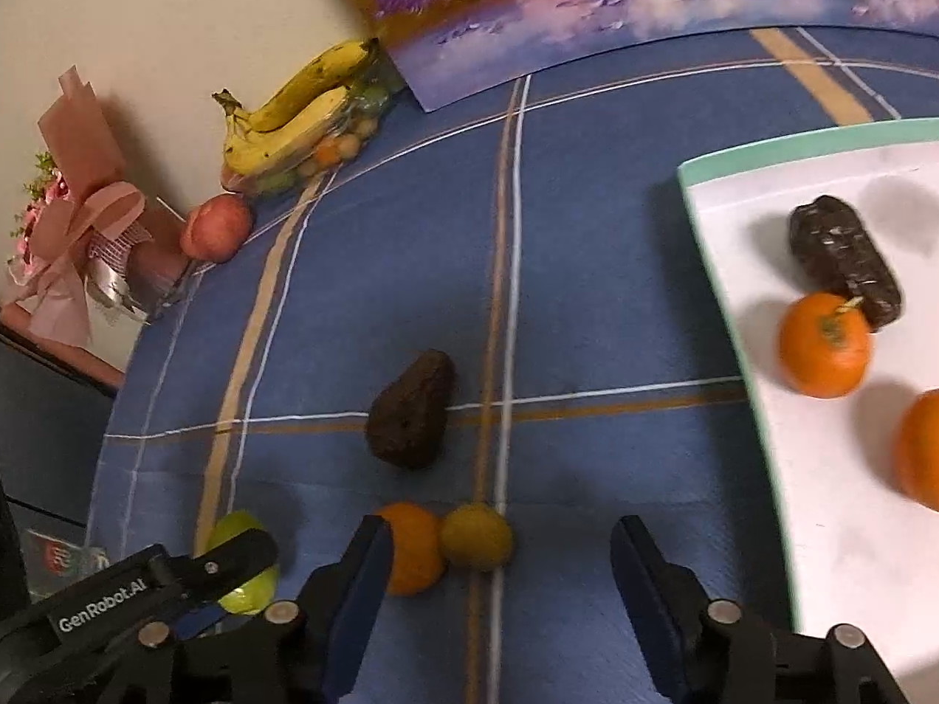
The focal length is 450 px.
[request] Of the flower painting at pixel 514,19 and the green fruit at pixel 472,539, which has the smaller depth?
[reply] green fruit
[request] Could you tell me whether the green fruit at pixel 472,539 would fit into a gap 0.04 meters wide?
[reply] Yes.
